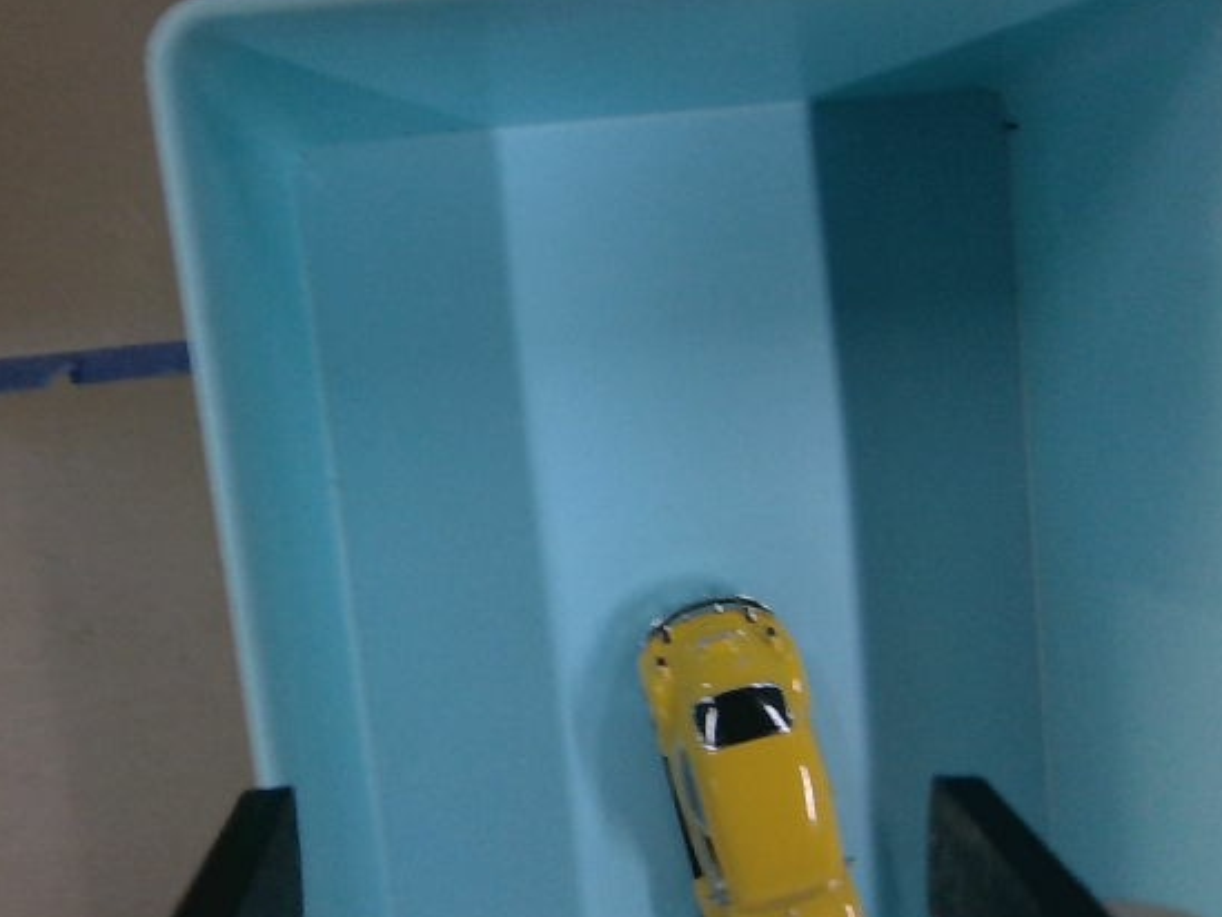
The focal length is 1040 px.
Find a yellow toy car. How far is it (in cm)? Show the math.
Location: (720, 666)
Edge pixels: (676, 806), (825, 769)
Span in the image = sqrt((825 - 676)**2 + (806 - 769)**2) = 154 px
True span ~ 4.4 cm
Distance from the camera = focal length * true span / span in the image = 1040 * 4.4 / 154 = 29.7 cm
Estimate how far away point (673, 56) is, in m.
0.265
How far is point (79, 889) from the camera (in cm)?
32.7
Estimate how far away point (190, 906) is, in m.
0.115
